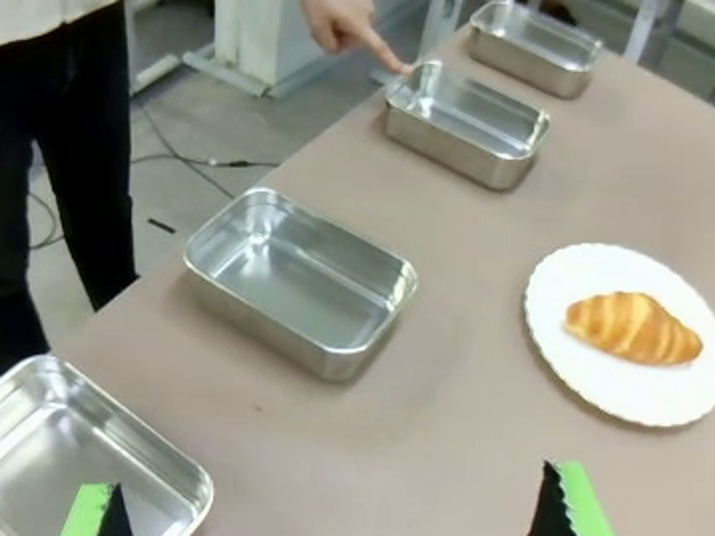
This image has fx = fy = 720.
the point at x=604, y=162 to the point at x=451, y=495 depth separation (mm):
349
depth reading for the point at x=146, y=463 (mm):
499
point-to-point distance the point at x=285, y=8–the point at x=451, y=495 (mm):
2006
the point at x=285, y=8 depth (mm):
2246
